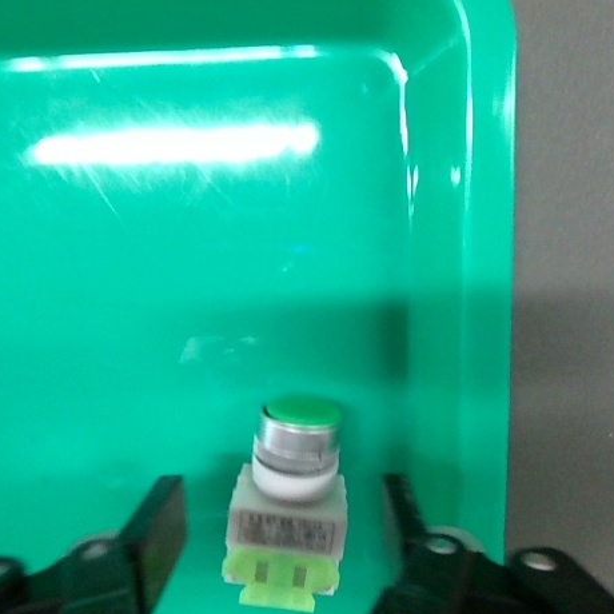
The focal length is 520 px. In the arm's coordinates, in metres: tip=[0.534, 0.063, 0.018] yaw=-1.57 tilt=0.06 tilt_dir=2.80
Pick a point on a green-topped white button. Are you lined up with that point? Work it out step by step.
Green-topped white button: at (292, 467)
Going straight down, the gripper lands at: (283, 521)
Offset right in the image ≈ 0.003 m
Offset up in the image ≈ 0.020 m
Image right, in the arm's axes = (cos(yaw), sin(yaw)) = (cos(-1.57), sin(-1.57)) = (0.001, -1.000)
Image up, in the arm's axes = (-sin(yaw), cos(yaw)) = (1.000, 0.001)
Move = offset right × image right + offset up × image up = 0.003 × (0.001, -1.000) + 0.020 × (1.000, 0.001) = (0.020, -0.003) m
Goal = tip + move = (0.534, 0.063) + (0.020, -0.003) = (0.554, 0.060) m
Distance to move = √(0.020² + (-0.003)²) = 0.02022 m
Lined up (within 0.02 m)? 0.02022 ≥ 0.02, so no
